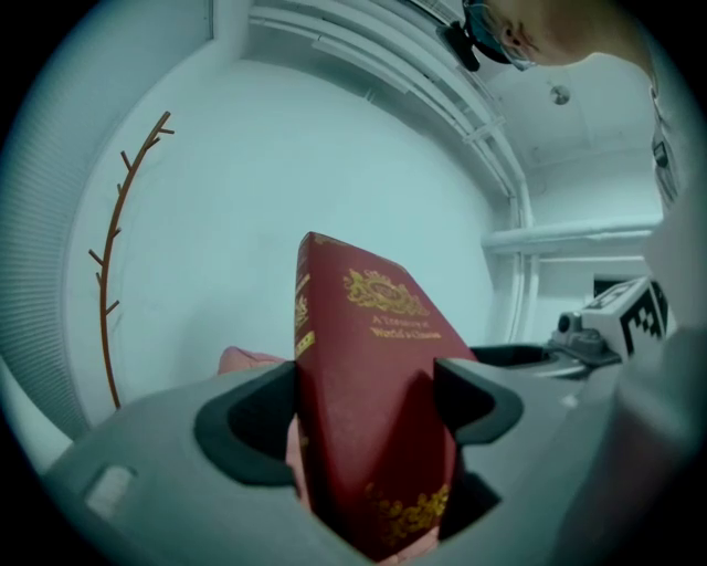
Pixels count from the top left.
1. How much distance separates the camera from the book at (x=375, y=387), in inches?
3.3 in
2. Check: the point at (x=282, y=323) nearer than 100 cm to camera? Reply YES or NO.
YES
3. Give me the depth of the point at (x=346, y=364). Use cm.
9.0 cm
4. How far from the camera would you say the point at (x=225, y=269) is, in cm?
63.2 cm
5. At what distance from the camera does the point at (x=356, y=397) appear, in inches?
3.0 in
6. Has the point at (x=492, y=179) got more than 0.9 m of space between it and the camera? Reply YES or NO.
YES
